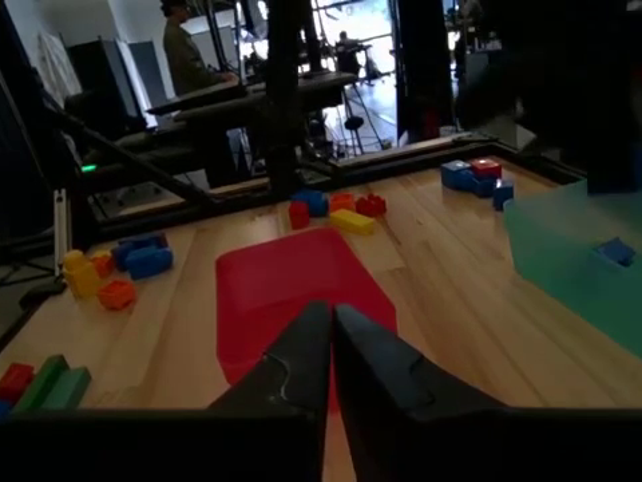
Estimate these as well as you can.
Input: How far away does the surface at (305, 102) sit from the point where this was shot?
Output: 1004 mm.
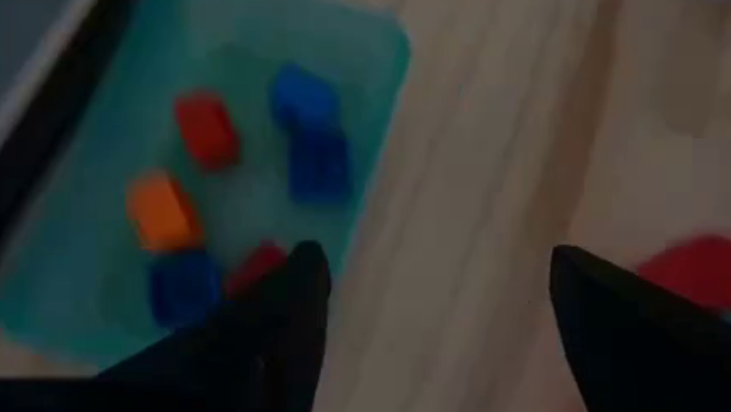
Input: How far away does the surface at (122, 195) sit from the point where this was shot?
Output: 289 mm.
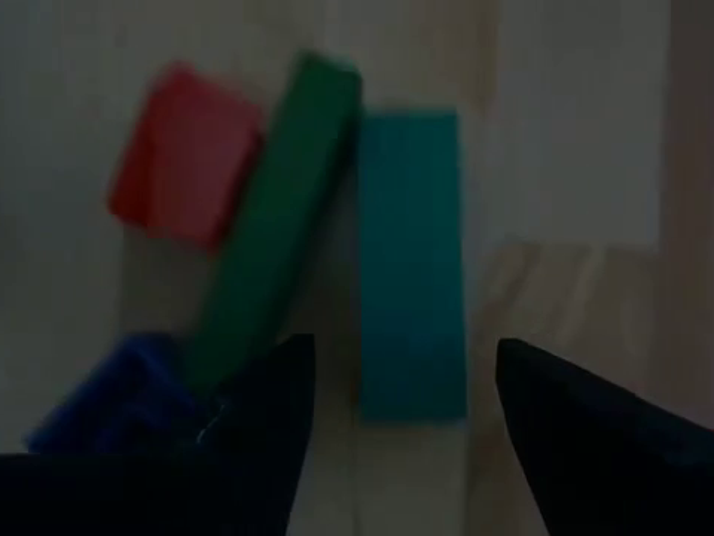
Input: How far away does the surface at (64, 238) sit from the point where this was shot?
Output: 126 mm.
